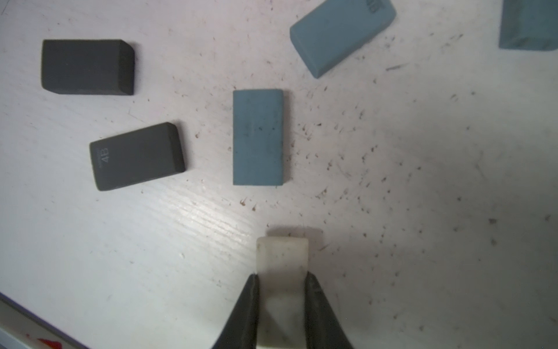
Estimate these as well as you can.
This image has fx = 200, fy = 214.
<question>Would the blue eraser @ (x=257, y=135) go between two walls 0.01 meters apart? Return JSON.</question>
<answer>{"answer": false}</answer>
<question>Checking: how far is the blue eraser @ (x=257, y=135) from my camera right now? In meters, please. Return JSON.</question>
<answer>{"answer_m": 0.095}</answer>
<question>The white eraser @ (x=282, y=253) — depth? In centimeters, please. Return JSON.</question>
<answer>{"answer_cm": 9.3}</answer>
